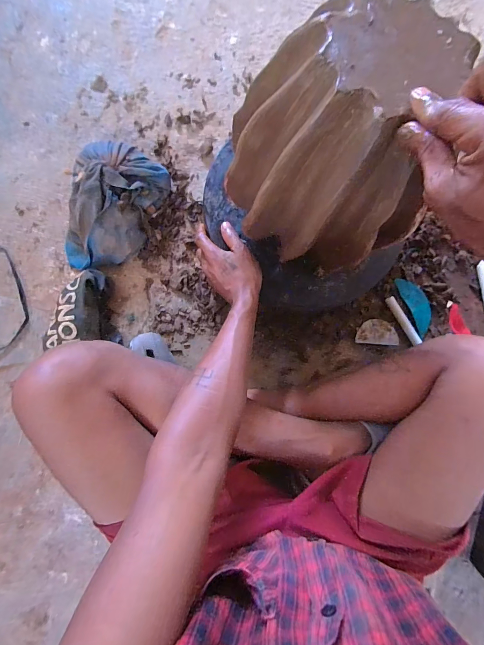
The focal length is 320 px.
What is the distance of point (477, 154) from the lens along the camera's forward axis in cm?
20.0

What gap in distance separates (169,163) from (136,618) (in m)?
0.665

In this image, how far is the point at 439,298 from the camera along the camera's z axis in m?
0.629

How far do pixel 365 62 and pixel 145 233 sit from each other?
0.433 metres

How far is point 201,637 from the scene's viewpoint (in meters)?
0.225

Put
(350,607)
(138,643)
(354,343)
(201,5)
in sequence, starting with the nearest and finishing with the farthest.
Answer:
(138,643), (350,607), (354,343), (201,5)

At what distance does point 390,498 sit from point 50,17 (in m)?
1.059

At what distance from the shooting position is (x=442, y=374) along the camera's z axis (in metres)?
0.470

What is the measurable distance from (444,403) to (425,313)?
22.0cm

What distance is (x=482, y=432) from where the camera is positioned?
1.469 feet

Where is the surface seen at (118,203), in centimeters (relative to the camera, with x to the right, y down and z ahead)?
(-20.9, -20.2, 54.9)

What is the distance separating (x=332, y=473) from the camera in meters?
0.473

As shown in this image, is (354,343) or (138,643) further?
(354,343)

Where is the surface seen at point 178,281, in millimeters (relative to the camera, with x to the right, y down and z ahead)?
(-118, -76, 601)

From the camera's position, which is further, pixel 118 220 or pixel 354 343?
pixel 354 343

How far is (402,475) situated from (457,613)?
34.4cm

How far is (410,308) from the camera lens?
623 mm

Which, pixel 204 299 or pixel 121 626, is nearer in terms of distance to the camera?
pixel 121 626

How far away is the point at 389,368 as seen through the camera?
1.588 ft

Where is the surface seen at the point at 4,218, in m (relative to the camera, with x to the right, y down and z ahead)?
(-0.441, -0.192, 0.601)

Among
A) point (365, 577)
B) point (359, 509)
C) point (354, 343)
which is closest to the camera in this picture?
point (365, 577)

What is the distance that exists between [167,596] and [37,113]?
79.8 centimetres

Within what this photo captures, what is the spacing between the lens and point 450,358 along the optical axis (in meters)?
0.475
